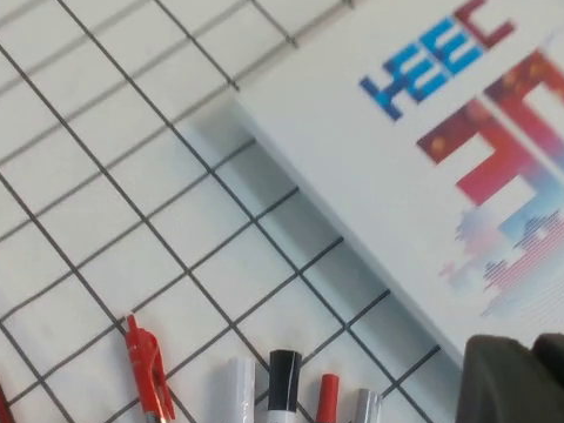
Give me the depth of pixel (397, 235).
14.7 in

Find the distance between pixel (367, 143) and the camera.
15.4 in

Next, the distance between pixel (367, 143) and pixel (98, 416).
7.9 in

I'm trying to figure out if pixel (98, 416) or pixel (46, 54) is closer to the camera. Which?
Pixel (98, 416)

I need to know: is pixel (87, 240) over 20 in from the camera? (Y/N)
N

Estimate the distance that separates pixel (460, 84) and pixel (46, 54).
9.6 in

Let me check the distance from pixel (87, 240) to pixel (397, 235).
6.7 in

